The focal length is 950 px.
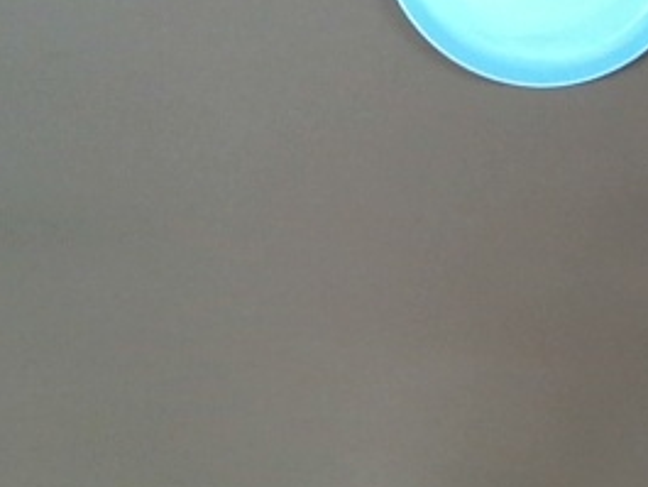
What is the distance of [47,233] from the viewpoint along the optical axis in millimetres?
662

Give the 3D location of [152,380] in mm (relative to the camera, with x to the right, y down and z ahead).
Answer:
(-112, 92, 679)

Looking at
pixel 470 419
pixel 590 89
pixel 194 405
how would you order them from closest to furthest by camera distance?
pixel 590 89 < pixel 470 419 < pixel 194 405

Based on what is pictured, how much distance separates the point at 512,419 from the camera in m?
0.623

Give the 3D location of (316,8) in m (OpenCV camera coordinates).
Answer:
(-0.003, -0.140, 0.569)

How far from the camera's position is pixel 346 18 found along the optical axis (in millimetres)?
566

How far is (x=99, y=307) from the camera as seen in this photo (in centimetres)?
67.0

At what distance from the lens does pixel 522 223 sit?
57.9 centimetres

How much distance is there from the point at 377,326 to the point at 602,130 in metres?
0.193

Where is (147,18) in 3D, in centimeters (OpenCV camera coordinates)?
(-10.4, -13.6, 59.7)

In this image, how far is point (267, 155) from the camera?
606 mm

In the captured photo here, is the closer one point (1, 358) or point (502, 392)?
point (502, 392)

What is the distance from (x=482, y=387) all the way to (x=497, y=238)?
0.342 ft

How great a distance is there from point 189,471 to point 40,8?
1.057 feet

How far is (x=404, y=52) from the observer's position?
0.564 metres

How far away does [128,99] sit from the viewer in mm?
617

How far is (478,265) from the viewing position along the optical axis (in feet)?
1.952

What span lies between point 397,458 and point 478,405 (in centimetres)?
7.0

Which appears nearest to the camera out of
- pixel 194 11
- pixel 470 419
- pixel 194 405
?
pixel 194 11

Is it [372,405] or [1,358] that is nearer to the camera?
[372,405]

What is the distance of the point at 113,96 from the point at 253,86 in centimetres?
8.9

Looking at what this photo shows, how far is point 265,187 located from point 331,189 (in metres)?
0.042
